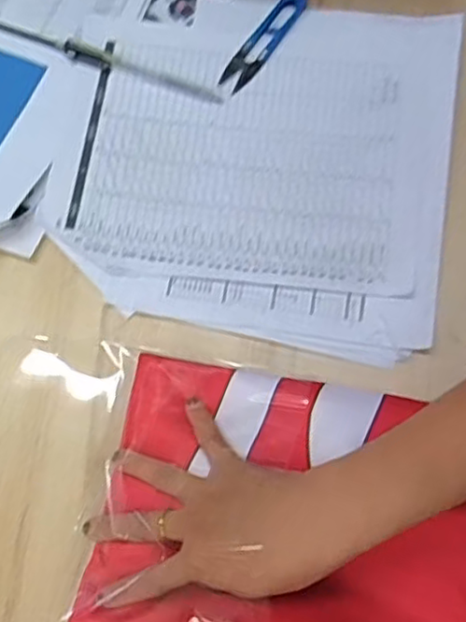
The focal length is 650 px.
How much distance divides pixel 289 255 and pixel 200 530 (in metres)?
0.211

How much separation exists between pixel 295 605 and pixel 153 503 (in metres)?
0.109

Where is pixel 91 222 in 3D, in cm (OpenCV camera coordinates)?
(-10.4, -6.4, 50.1)

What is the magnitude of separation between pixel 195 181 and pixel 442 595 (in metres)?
0.341

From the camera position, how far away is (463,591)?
0.376 m

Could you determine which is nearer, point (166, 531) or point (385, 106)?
point (166, 531)

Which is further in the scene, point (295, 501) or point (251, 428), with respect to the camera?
point (251, 428)

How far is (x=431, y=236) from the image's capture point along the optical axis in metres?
0.478

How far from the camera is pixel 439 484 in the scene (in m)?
0.354

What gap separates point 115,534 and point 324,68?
38.6cm

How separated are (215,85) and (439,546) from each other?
38.4 centimetres

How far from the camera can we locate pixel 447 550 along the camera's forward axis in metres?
0.385

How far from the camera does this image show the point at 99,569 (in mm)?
408

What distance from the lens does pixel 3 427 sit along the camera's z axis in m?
0.462

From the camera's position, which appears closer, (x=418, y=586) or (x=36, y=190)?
(x=418, y=586)

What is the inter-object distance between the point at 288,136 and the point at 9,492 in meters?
0.334

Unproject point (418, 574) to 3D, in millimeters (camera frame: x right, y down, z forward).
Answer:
(114, 162, 382)

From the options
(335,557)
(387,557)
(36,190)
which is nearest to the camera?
(335,557)

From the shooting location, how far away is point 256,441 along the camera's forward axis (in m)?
0.417

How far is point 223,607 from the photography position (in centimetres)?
37.3

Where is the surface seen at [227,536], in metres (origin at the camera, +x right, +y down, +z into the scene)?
(-0.003, 0.130, 0.365)

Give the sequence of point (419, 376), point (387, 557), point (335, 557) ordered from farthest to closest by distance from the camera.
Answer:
point (419, 376), point (387, 557), point (335, 557)

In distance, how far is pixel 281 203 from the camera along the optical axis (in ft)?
1.649
